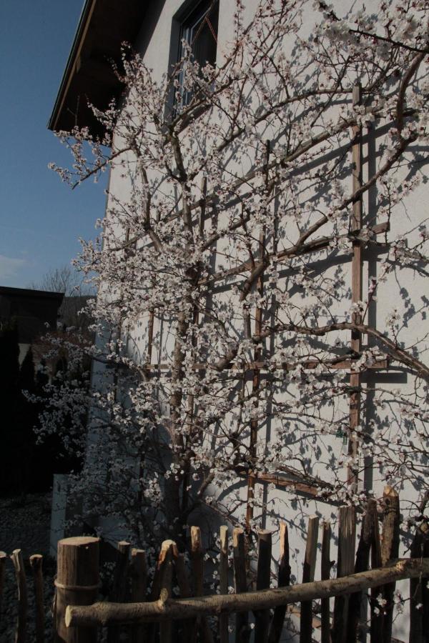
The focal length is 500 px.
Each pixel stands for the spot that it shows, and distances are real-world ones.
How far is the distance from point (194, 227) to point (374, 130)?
1929mm

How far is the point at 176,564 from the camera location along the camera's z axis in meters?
1.68

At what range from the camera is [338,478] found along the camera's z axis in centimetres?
256

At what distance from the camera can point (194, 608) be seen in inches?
62.8

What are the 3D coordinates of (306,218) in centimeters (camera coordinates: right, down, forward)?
(56, -63, 306)

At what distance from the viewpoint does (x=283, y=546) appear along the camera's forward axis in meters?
1.79

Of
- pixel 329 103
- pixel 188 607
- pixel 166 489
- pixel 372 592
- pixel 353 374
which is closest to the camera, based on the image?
pixel 188 607

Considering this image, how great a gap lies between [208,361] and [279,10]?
8.36ft

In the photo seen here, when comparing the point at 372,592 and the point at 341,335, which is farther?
the point at 341,335

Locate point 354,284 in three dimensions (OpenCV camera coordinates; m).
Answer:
(0.72, -0.19, 2.59)

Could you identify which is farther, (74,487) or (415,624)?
(74,487)

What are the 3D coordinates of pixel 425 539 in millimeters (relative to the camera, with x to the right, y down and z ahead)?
(783, 809, 1858)

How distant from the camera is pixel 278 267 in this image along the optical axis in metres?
3.12

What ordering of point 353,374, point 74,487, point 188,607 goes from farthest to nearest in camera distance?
point 74,487, point 353,374, point 188,607

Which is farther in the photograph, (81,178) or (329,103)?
(81,178)

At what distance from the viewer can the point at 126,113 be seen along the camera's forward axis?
480cm

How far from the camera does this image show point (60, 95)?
6.75 meters

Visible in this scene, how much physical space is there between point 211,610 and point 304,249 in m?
1.95

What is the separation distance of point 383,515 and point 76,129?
4893 millimetres

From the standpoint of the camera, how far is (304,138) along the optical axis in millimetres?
2953

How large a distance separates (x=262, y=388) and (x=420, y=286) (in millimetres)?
1105

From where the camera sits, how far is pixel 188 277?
142 inches

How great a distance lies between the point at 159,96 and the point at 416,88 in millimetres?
3054
